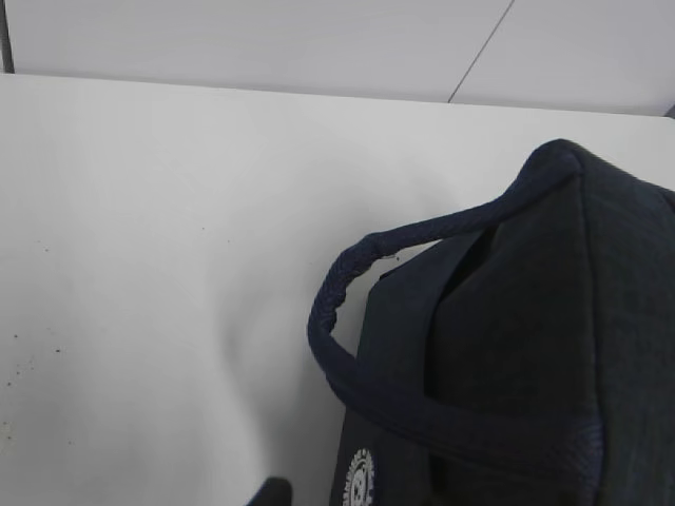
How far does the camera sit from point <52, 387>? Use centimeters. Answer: 23.5 cm
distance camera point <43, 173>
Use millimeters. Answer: 274 mm
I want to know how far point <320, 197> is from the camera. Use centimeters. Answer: 32.6 cm
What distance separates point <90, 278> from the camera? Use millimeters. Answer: 259 mm
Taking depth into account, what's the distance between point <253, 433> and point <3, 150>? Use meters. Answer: 0.195 m
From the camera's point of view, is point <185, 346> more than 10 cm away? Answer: yep
